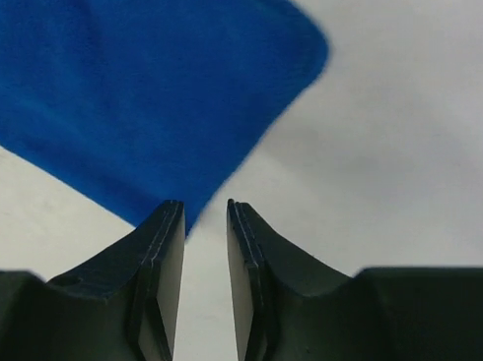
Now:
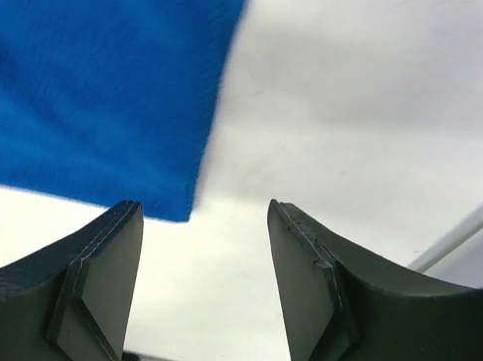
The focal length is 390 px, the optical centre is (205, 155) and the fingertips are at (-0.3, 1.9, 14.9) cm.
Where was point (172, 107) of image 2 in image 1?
[219, 135]
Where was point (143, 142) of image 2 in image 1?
[177, 156]
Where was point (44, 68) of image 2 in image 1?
[125, 62]
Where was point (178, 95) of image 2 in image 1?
[230, 127]
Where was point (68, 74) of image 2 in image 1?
[144, 74]
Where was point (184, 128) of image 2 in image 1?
[220, 156]
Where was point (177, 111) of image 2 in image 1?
[222, 139]
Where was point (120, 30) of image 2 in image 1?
[212, 55]
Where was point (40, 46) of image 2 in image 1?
[131, 42]
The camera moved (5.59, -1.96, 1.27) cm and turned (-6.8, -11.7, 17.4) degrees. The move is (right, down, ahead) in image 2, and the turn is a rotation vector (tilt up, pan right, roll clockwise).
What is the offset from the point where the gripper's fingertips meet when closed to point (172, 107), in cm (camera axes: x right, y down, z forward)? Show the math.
In image 1: (219, 135)
Lens distortion: small
With the camera's turn undone = (219, 135) rotated by (6.8, 11.7, -17.4) degrees = (286, 72)
Shift in x = 286 - 172 = 114 px
Pixels from centre = 286 - 205 = 81 px
Depth = (focal length * move right - pixels from centre * move ahead) / shift = (390 * 5.59 - 81 * 1.27) / 114 = (2180.1 - 102.87) / 114 = 2077.23 / 114 = 18.2 cm
Right of the camera = (x - centre x) * depth / focal length = (172 - 205) * 18.2 / 390 = -1.5 cm
Down from the camera = (y - centre y) * depth / focal length = (107 - 155) * 18.2 / 390 = -2.2 cm
From the fingertips = (right, down, depth) - fingertips = (-1.5, -2.2, 18.2) - (-0.3, 1.9, 14.9) = (-1.2, -4.1, 3.3) cm
Between the fingers? no
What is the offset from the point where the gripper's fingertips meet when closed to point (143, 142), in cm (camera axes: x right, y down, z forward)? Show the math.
In image 1: (177, 156)
Lens distortion: small
With the camera's turn undone = (177, 156) rotated by (6.8, 11.7, -17.4) degrees = (250, 106)
Shift in x = 250 - 143 = 107 px
Pixels from centre = 250 - 205 = 45 px
Depth = (focal length * move right - pixels from centre * move ahead) / shift = (390 * 5.59 - 45 * 1.27) / 107 = (2180.1 - 57.15) / 107 = 2122.95 / 107 = 19.8 cm
Right of the camera = (x - centre x) * depth / focal length = (143 - 205) * 19.8 / 390 = -3.1 cm
Down from the camera = (y - centre y) * depth / focal length = (142 - 155) * 19.8 / 390 = -0.7 cm
From the fingertips = (right, down, depth) - fingertips = (-3.1, -0.7, 19.8) - (-0.3, 1.9, 14.9) = (-2.8, -2.6, 4.9) cm
Between the fingers? no
